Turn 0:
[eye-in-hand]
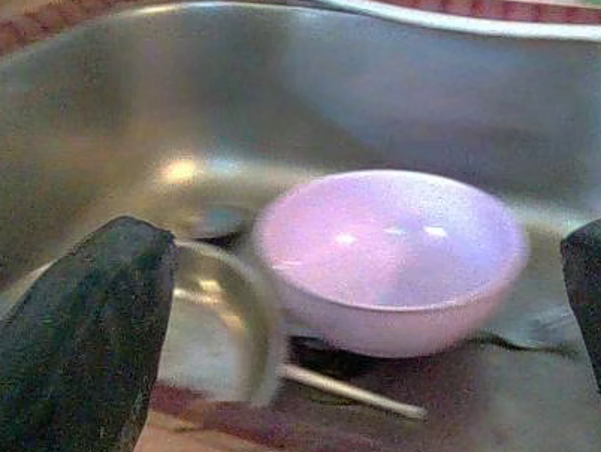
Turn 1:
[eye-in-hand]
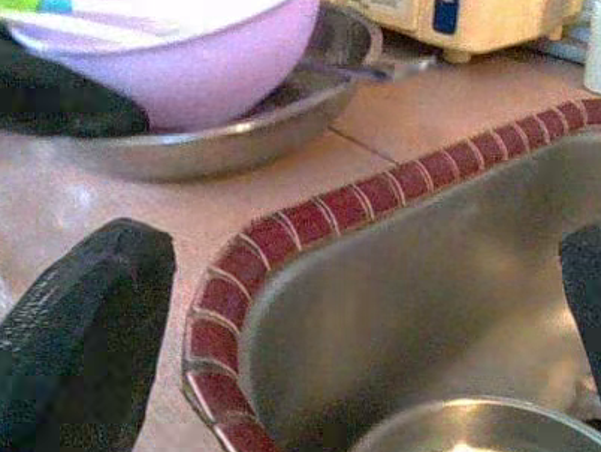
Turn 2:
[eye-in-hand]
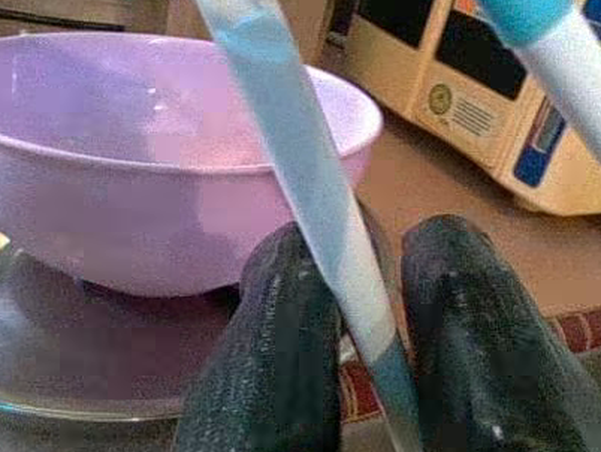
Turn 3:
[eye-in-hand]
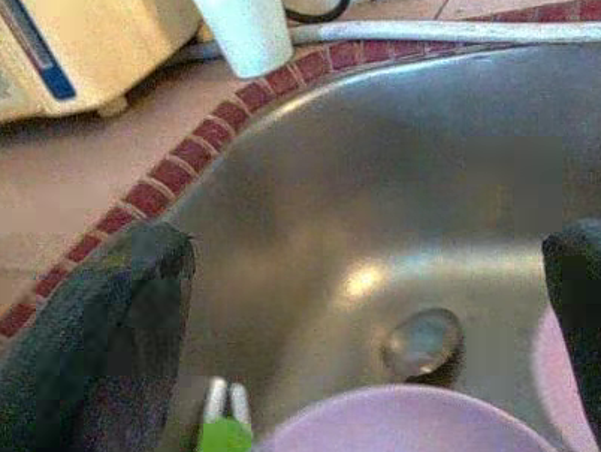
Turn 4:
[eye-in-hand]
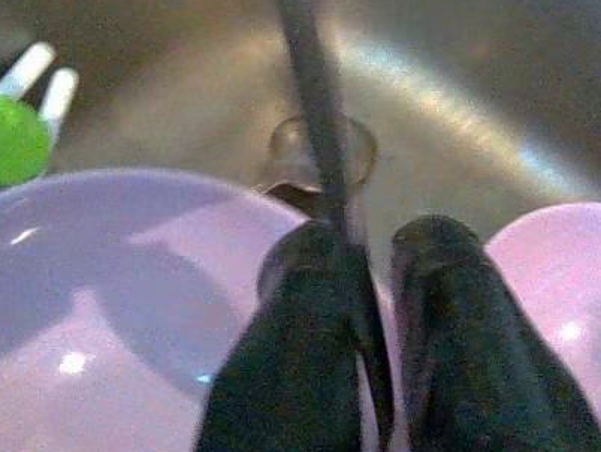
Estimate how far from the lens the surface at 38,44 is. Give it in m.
Roughly 0.189 m

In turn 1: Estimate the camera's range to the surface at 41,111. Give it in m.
Roughly 0.218 m

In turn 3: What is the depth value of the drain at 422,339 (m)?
Roughly 0.342 m

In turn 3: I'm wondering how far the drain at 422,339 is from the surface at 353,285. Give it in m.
Roughly 0.053 m

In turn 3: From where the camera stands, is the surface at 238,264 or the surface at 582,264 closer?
The surface at 582,264

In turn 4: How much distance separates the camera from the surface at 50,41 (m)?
Roughly 0.192 m

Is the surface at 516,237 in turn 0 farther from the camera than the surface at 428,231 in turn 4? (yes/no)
Yes

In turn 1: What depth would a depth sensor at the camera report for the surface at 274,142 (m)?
Roughly 0.253 m

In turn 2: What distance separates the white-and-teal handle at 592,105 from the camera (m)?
Roughly 0.066 m

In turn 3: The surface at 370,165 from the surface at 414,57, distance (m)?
Roughly 0.066 m

